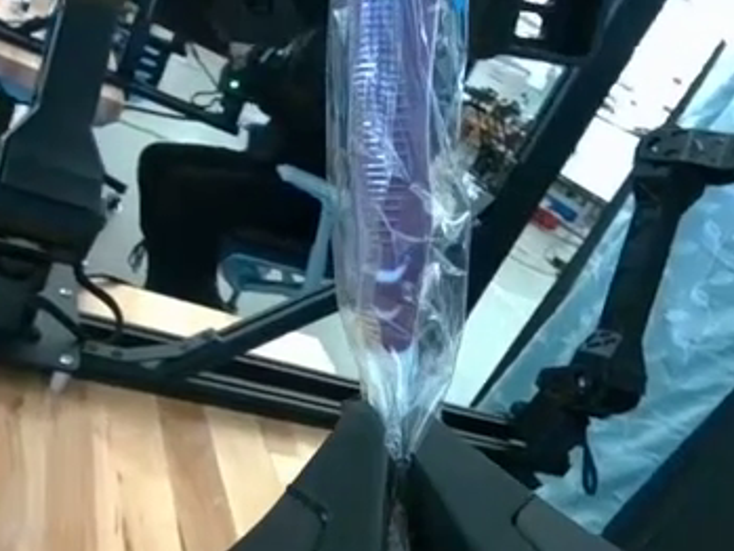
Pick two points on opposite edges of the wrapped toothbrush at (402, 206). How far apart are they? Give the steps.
True span ≈ 1.8 cm
Edges: (339, 206), (467, 206)
Apparent span = 467 − 339 = 128 px
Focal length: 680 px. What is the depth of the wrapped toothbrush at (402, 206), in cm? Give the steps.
Depth = focal length × true span ÷ apparent span = 680 × 1.8 ÷ 128 = 9.6 cm
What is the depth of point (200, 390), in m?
0.599
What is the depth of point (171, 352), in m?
0.577
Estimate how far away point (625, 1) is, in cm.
51.7
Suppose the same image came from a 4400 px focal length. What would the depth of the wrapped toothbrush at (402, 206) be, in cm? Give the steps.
Depth = focal length × true span ÷ apparent span = 4400 × 1.8 ÷ 128 = 61.9 cm
